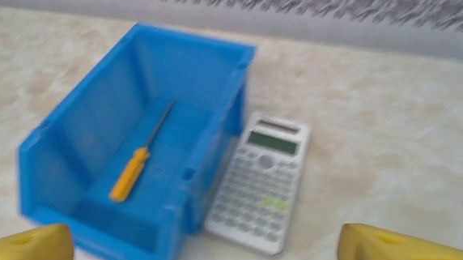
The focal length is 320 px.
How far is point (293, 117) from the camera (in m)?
0.424
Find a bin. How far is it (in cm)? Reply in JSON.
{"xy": [78, 137], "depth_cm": 32.5}
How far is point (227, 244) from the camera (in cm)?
31.9
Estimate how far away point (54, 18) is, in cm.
62.0
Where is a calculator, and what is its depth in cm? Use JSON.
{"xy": [261, 181], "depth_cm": 34.7}
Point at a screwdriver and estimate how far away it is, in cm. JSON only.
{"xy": [142, 153], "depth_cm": 37.5}
